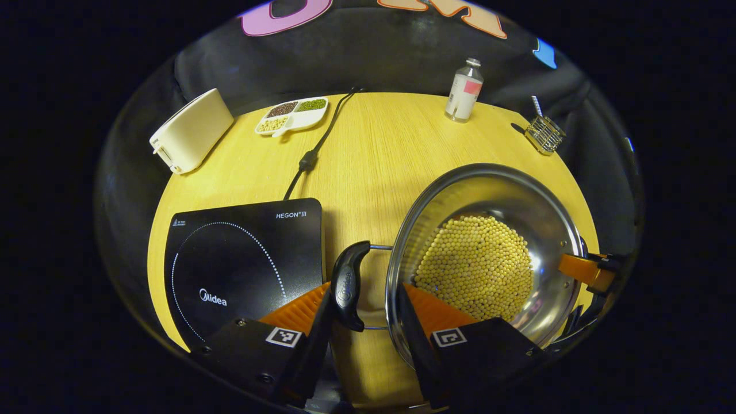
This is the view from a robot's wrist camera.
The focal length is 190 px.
What depth would a depth sensor at the camera report for the tabletop at [368, 149]? Reply in plain English.
=> Estimated at 29 centimeters.
Camera-to-cooktop at [241, 259] range? Reply in plain English.
=> Approximately 15 centimeters.
What's the distance between the cooktop at [241, 259] and the tabletop at [368, 149]? Reply in plain English.
=> About 25 centimeters.
depth of pixel [476, 325]
Reply in plain English.
=> It's roughly 6 centimeters from the lens.
Less than 6 centimeters between the lens and pixel [273, 294]?
=> no
Pixel [372, 237]: less than 50 centimeters from camera?
=> yes
From the camera, how far is pixel [298, 232]? Reply in plain English.
=> About 16 centimeters from the camera.
